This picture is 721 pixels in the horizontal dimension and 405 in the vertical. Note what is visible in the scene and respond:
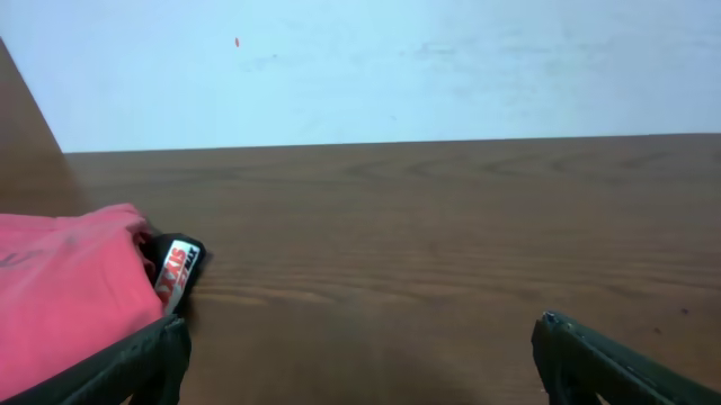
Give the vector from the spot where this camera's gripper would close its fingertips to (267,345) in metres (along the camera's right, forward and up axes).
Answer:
(-0.074, 0.192, -0.079)

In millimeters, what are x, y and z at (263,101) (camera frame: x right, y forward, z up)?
(-158, 581, 162)

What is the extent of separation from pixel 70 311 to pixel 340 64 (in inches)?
17.48

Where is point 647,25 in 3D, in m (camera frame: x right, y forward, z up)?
(0.397, 0.504, 0.249)

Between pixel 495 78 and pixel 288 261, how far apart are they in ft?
1.344

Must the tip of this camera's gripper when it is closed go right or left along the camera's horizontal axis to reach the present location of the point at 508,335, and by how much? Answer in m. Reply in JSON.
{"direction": "right", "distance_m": 0.115}

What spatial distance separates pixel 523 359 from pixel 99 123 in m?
0.711

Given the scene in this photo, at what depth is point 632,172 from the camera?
1.614ft

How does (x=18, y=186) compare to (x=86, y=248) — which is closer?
(x=86, y=248)

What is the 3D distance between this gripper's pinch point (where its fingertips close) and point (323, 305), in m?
0.234

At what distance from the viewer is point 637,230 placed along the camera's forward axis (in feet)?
1.275

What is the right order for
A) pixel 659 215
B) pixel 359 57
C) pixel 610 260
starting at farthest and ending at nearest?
pixel 359 57 > pixel 659 215 > pixel 610 260

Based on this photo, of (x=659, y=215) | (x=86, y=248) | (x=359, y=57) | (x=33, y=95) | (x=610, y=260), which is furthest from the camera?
(x=33, y=95)

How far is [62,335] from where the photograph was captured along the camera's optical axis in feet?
0.763

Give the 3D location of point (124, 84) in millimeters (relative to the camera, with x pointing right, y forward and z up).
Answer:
(-381, 580, 190)

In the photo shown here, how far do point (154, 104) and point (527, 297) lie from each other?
0.609m

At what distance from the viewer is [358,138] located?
0.609 meters

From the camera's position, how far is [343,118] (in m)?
0.591

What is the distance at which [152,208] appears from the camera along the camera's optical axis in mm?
471

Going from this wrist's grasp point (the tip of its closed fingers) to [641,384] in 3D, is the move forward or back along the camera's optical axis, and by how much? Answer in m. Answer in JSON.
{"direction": "back", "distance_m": 0.033}

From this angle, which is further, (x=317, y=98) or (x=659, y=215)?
(x=317, y=98)

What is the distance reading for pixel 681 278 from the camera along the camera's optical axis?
0.327m

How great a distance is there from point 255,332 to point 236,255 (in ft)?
0.354

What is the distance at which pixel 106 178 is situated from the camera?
0.556 metres

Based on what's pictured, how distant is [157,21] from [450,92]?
445 millimetres

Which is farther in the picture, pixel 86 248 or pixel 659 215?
pixel 659 215

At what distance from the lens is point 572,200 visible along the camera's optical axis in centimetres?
44.3
